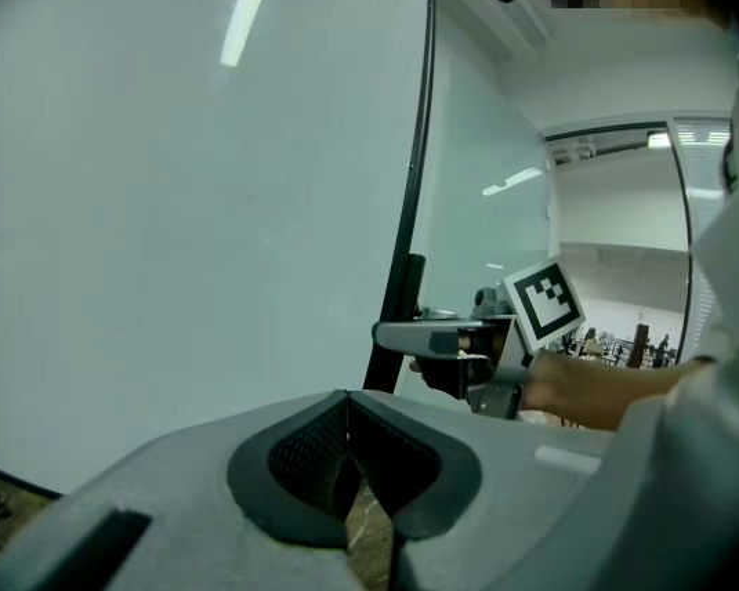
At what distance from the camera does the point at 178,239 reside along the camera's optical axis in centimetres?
10.0

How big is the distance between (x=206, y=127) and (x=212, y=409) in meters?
0.21

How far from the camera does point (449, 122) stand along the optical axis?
2.613ft

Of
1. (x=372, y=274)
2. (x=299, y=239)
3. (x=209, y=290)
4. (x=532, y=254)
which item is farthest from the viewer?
(x=532, y=254)

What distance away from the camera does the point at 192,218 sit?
10.3 centimetres

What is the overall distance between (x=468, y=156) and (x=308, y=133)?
103.3cm

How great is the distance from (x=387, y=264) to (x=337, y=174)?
94 millimetres

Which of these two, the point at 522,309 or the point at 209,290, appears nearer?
the point at 209,290

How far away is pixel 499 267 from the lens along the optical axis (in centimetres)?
94.9

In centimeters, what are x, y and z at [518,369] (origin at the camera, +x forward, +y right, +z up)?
(15.5, 12.8, -6.3)

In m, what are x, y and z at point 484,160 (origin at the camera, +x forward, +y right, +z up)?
(0.877, 0.585, 0.664)

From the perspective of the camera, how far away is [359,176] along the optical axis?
0.17 m

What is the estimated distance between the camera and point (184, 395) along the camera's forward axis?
115 mm

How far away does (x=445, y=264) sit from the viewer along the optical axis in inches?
33.57

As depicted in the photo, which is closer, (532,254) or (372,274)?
(372,274)

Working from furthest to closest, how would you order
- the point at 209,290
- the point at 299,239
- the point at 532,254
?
the point at 532,254 > the point at 299,239 > the point at 209,290

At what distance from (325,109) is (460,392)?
0.32 metres

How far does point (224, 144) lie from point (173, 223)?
0.210 feet

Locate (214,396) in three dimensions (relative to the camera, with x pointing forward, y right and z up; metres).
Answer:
(0.130, -0.120, -0.082)

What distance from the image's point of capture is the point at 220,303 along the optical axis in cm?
12.4

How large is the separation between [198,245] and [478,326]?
0.23m

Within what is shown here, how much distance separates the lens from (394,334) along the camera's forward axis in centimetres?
20.2

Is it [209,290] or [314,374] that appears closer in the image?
[209,290]
